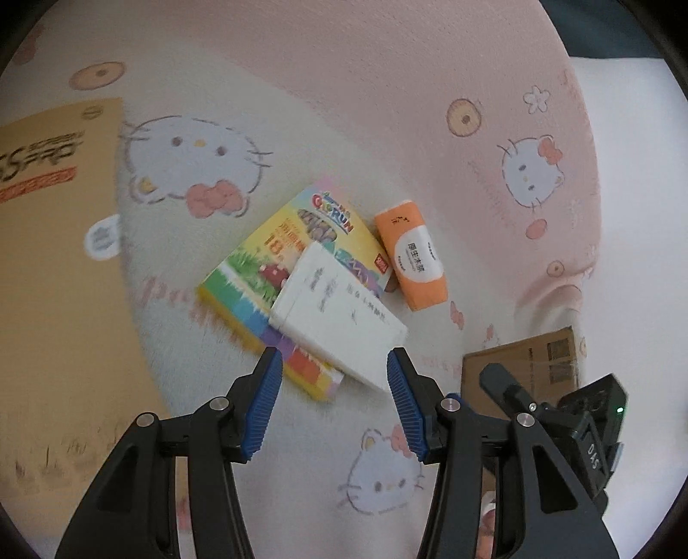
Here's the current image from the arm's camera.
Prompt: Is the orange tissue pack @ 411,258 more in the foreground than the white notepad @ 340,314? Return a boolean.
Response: false

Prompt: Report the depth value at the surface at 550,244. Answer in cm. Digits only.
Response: 53.8

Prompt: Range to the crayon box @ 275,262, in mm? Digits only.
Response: 191

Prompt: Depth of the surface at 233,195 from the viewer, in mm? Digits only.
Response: 198

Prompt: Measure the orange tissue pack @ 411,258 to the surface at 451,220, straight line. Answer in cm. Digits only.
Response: 26.6

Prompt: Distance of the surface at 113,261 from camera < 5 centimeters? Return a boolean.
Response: false

